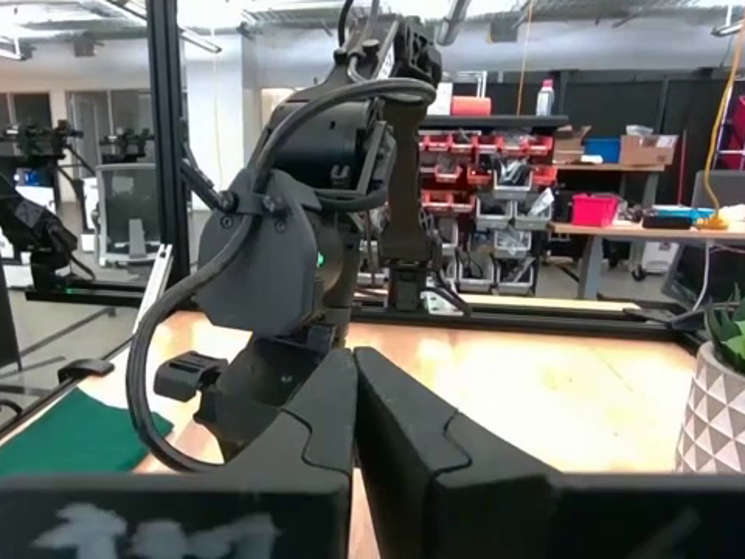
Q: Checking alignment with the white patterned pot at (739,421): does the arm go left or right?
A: Right.
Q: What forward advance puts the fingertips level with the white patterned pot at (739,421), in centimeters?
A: Around 14.9 centimeters.
